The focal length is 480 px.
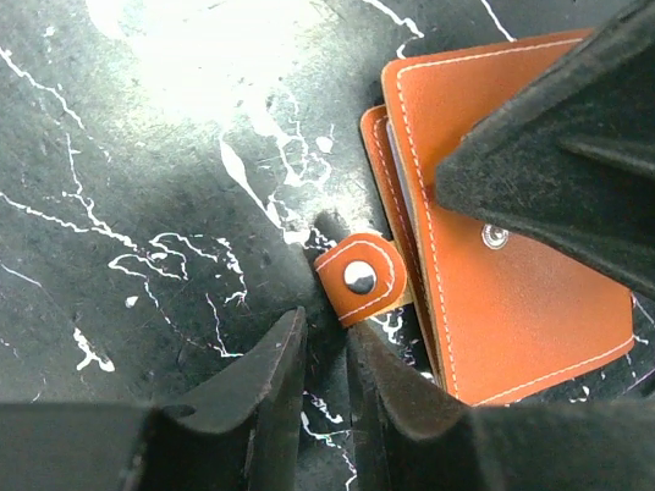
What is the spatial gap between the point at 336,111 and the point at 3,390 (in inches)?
4.89

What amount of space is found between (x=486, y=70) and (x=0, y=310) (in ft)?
0.487

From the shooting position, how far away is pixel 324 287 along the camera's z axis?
0.474 ft

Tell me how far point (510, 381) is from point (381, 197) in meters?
0.068

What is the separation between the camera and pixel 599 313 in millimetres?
150

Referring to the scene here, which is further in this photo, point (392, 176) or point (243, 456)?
point (392, 176)

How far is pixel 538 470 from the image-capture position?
1.22 inches

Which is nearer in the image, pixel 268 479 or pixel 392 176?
pixel 268 479

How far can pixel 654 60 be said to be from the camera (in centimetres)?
7.4

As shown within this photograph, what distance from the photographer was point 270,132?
13.8 centimetres

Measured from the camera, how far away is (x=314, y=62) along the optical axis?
0.452 ft

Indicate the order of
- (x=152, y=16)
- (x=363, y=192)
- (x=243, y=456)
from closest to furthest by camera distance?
(x=243, y=456) → (x=152, y=16) → (x=363, y=192)

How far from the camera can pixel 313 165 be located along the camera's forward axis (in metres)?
0.142

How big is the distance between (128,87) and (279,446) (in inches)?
3.90

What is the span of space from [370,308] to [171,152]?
0.070 m

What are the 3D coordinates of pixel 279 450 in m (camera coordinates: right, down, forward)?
(-0.009, 0.038, 0.087)

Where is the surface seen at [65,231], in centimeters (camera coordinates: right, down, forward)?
(-7.1, -0.4, 13.0)

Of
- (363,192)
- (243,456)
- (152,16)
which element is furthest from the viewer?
(363,192)

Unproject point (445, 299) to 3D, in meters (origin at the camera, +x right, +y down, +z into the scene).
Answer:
(0.033, 0.015, 0.135)

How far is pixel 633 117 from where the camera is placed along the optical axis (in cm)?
8.1

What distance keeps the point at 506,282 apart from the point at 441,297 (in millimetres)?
22

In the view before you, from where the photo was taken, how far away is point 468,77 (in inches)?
5.15
